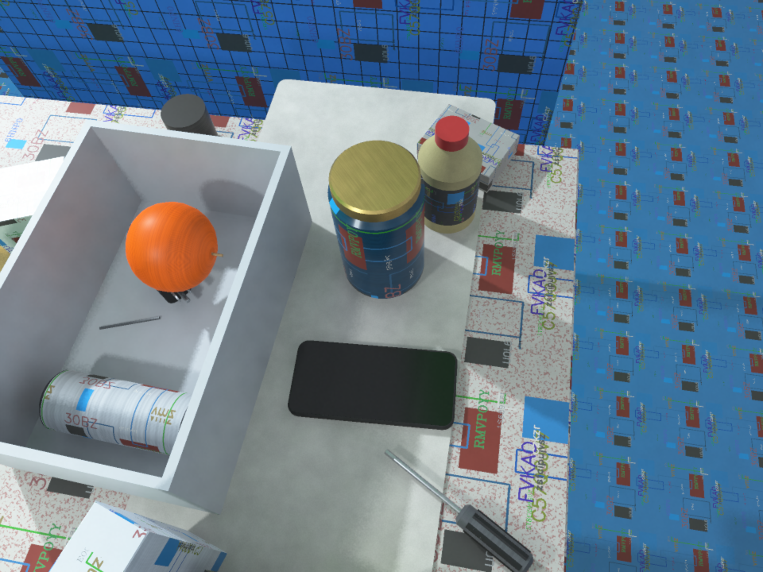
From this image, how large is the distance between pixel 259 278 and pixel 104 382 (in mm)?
161

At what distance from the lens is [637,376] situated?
1419mm

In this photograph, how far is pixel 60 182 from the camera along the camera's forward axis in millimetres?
538

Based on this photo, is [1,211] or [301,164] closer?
[1,211]

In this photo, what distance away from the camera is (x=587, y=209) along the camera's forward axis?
64.62 inches

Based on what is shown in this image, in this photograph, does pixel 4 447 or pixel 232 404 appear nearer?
pixel 4 447

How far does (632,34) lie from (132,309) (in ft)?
6.17

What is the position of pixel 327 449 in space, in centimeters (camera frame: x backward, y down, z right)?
(-53.4, 14.3, -4.7)

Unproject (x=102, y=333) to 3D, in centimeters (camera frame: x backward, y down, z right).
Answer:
(-59.6, 4.6, -27.2)

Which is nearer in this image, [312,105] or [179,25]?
[312,105]

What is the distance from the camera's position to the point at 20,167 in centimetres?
60.9

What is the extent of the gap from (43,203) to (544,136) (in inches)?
33.76

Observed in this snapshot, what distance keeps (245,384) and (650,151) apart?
5.096 feet

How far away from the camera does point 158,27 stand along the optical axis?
1.04 metres

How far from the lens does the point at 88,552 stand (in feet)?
1.15

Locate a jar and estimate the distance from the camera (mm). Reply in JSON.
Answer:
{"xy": [378, 217], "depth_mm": 475}

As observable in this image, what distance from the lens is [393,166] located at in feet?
1.60

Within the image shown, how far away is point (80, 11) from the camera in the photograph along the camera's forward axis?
104.2 centimetres
